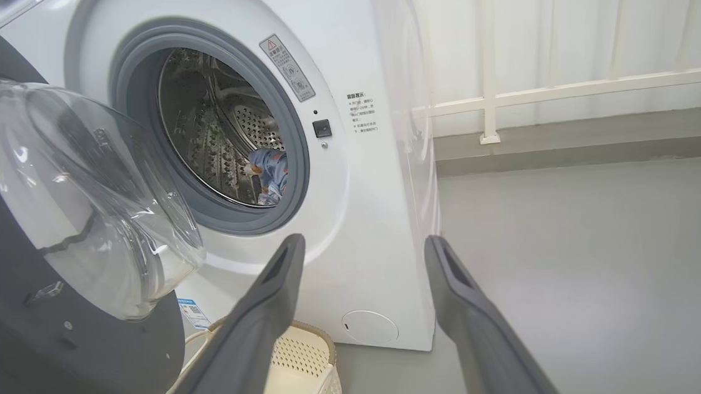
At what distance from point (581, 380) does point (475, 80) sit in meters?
0.916

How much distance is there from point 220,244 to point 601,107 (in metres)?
1.318

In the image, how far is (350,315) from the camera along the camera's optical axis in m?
0.555

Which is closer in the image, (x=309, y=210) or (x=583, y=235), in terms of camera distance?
(x=309, y=210)

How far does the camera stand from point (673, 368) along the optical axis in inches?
17.42

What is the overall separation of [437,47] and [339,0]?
33.65 inches

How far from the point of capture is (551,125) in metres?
1.128

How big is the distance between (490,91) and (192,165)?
94.8 cm

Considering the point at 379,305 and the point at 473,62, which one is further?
the point at 473,62

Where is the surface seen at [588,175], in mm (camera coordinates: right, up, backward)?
(774, 69, -959)

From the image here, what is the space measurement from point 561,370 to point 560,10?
999mm

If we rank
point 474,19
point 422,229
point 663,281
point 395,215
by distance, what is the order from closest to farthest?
1. point 395,215
2. point 422,229
3. point 663,281
4. point 474,19

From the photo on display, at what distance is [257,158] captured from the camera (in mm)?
591

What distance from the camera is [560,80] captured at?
994mm

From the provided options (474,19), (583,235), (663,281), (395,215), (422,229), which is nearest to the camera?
(395,215)

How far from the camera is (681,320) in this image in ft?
1.646

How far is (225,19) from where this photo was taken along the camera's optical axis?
0.348 metres

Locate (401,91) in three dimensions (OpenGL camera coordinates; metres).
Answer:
(0.067, 0.140, -0.398)

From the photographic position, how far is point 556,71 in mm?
981

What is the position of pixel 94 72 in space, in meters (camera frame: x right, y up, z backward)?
(-0.380, 0.184, -0.436)

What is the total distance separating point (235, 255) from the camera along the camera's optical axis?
0.576 meters

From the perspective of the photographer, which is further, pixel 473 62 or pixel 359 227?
pixel 473 62

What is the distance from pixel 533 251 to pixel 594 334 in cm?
24.2
